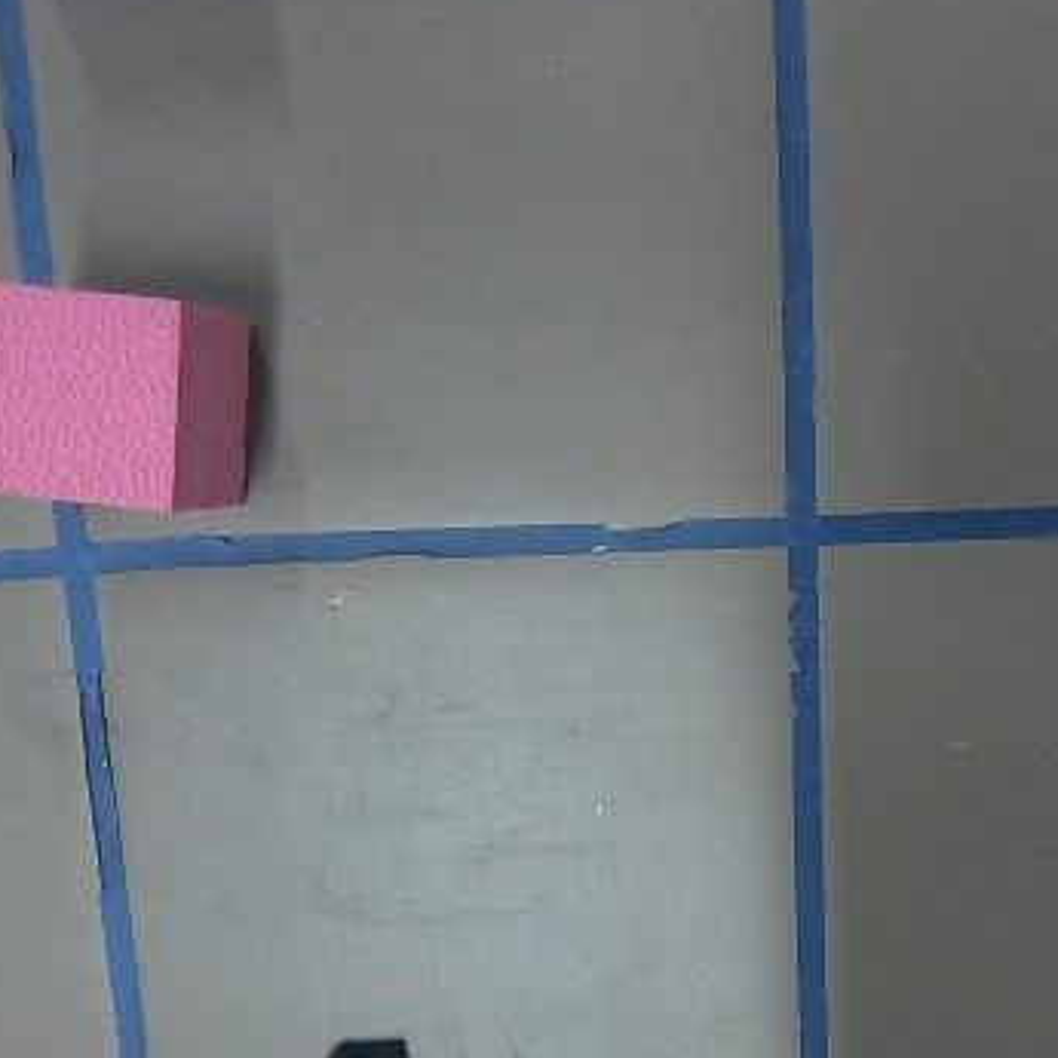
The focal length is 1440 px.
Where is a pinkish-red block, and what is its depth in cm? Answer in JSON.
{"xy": [102, 400], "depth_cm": 40.3}
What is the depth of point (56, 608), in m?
0.476
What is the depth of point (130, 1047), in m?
0.507
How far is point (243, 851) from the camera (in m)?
0.492
